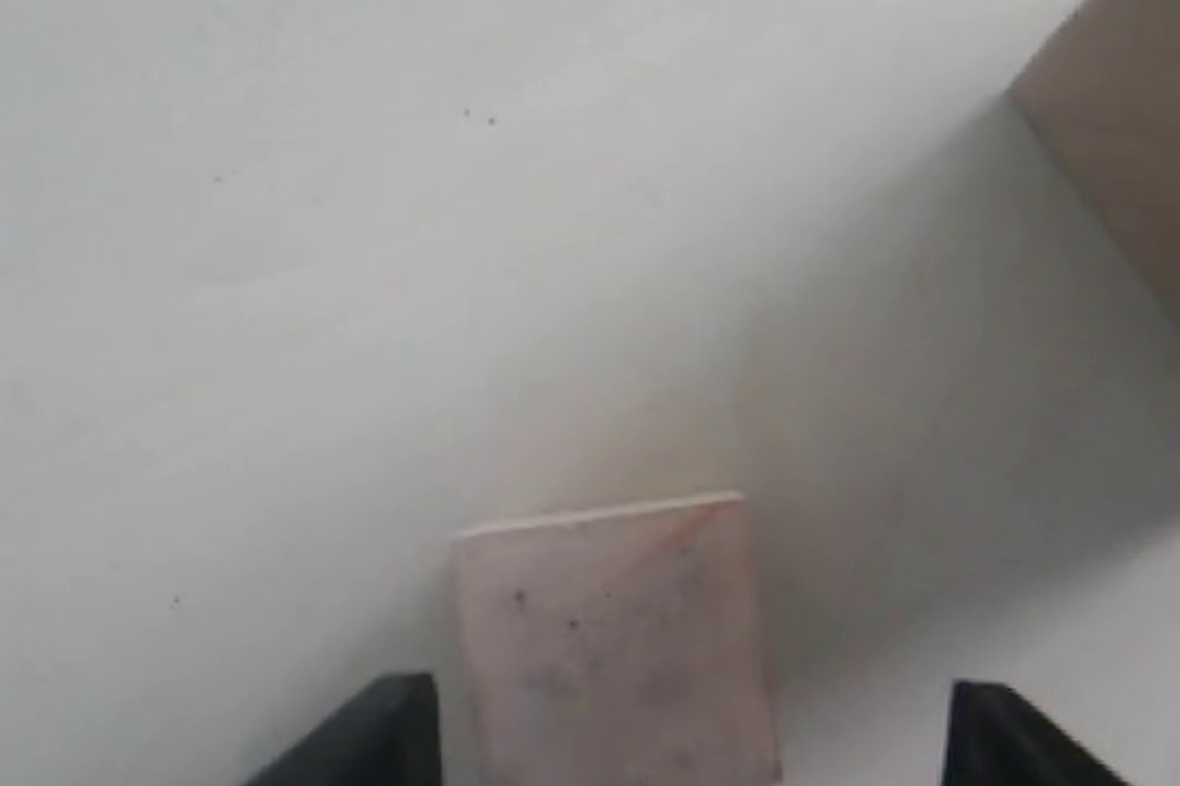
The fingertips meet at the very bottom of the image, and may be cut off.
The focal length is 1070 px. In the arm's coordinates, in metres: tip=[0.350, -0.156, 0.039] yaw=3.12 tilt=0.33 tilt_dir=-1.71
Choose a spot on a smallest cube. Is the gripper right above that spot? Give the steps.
Smallest cube: at (611, 619)
Spot straight below the gripper: (697, 706)
Offset right in the image ~ -0.011 m
Offset up in the image ~ 0.012 m
Image right, in the arm's axes = (cos(yaw), sin(yaw)) = (cos(3.12), sin(3.12)) = (-1.000, 0.022)
Image up, in the arm's axes = (-sin(yaw), cos(yaw)) = (-0.022, -1.000)
Move = offset right * image right + offset up * image up = -0.011 * (-1.000, 0.022) + 0.012 * (-0.022, -1.000) = (0.011, -0.012) m
Target = tip + move = (0.350, -0.156) + (0.011, -0.012) = (0.361, -0.168) m
Distance to move = sqrt(0.011**2 + (-0.012)**2) = 0.016 m
Lined up (within 0.02 m)? 0.016 < 0.02, so yes
